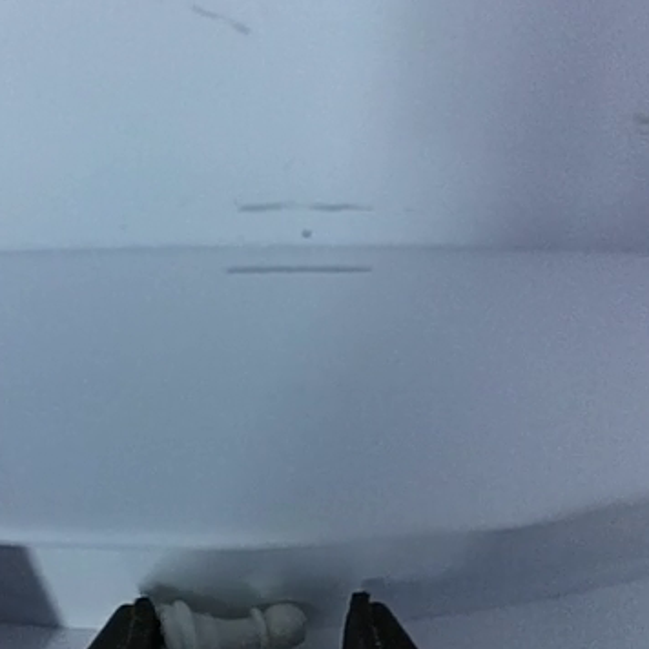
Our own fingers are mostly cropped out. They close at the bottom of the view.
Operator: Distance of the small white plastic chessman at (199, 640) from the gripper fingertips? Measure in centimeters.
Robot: ~1.1 centimeters
